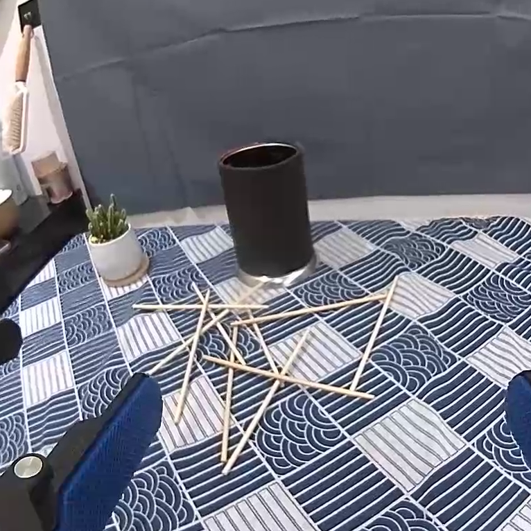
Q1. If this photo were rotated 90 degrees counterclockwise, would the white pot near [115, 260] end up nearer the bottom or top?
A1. bottom

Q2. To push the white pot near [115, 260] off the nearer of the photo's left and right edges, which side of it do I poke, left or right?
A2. right

